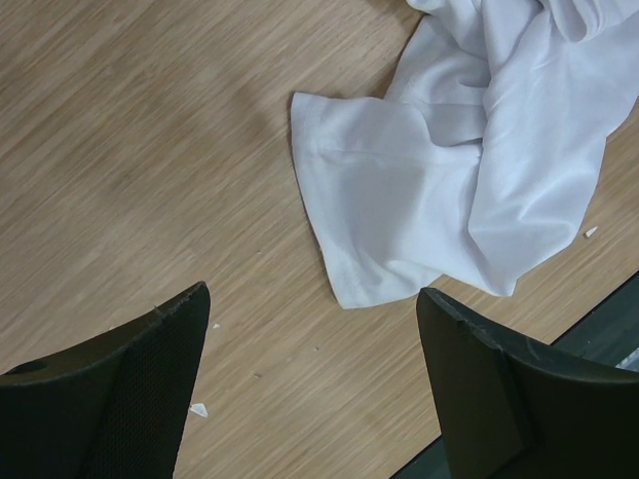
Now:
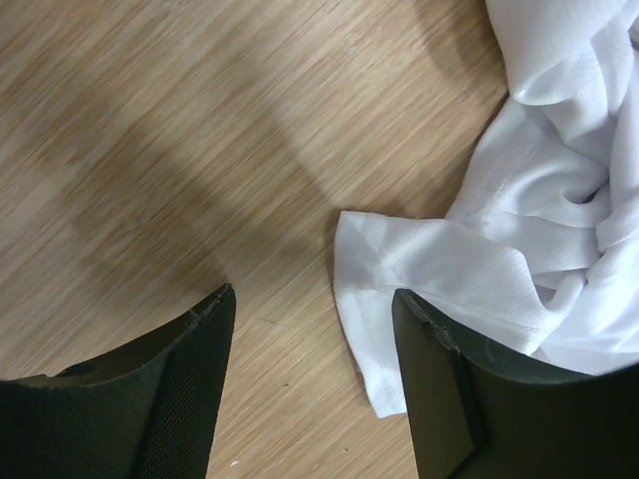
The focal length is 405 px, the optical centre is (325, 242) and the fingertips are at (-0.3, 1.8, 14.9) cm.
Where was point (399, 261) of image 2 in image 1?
[336, 129]
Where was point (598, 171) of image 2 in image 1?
[484, 65]
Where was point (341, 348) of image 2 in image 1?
[304, 227]
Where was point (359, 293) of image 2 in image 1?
[311, 162]
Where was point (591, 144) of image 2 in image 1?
[477, 45]
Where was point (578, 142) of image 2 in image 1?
[469, 44]
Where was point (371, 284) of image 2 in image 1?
[318, 151]
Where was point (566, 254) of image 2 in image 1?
[465, 126]
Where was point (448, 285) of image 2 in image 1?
[369, 141]
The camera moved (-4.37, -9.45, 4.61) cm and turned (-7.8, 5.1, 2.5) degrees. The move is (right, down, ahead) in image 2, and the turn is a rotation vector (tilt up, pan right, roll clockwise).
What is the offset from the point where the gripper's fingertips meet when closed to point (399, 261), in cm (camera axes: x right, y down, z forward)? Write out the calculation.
Match in image 1: (336, 129)
Lens distortion: small
Without the rotation = (336, 129) rotated by (7.8, -5.1, -2.5) degrees = (293, 67)
Shift in y = 67 - 261 = -194 px
Pixels from centre = 67 - 242 = -175 px
Depth = (focal length · move down - pixels from centre · move ahead) / shift = (405 · (-9.45) - (-175) · 4.61) / (-194) = (-3827.25 - (-806.75)) / (-194) = -3020.5 / (-194) = 15.6 cm
Right of the camera = (x - centre x) · depth / focal length = (399 - 325) · 15.6 / 405 = 2.9 cm
Down from the camera = (y - centre y) · depth / focal length = (261 - 242) · 15.6 / 405 = 0.7 cm
From the fingertips = (right, down, depth) - fingertips = (2.9, 0.7, 15.6) - (-0.3, 1.8, 14.9) = (3.2, -1.1, 0.7) cm
Is that point where the fingertips would close? maybe
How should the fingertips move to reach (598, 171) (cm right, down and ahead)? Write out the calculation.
Match in image 1: (484, 65)
Lens distortion: small
Without the rotation = (484, 65) rotated by (7.8, -5.1, -2.5) degrees = (444, -5)
Shift in y = -5 - 171 = -176 px
Pixels from centre = -5 - 242 = -247 px
Depth = (focal length · move down - pixels from centre · move ahead) / shift = (405 · (-9.45) - (-247) · 4.61) / (-176) = (-3827.25 - (-1138.67)) / (-176) = -2688.58 / (-176) = 15.3 cm
Right of the camera ≈ 10.5 cm
Down from the camera ≈ -2.7 cm
From the fingertips = (right, down, depth) - fingertips = (10.5, -2.7, 15.3) - (-0.3, 1.8, 14.9) = (10.8, -4.5, 0.4) cm
Is that point where the fingertips would close? no
